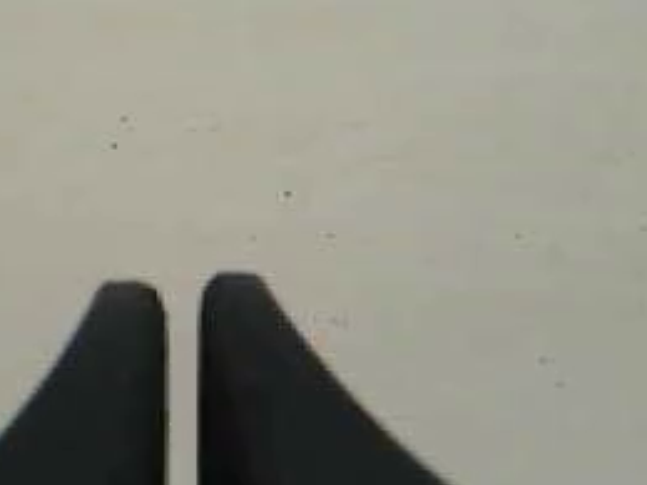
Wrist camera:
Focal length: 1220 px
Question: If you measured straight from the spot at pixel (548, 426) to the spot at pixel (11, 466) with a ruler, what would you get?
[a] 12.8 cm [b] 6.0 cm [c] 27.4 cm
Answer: [c]

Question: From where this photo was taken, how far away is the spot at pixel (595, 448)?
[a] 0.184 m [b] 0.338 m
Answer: [b]

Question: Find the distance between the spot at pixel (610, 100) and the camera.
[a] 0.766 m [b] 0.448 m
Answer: [b]

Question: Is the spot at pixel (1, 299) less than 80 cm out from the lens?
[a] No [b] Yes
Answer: [b]

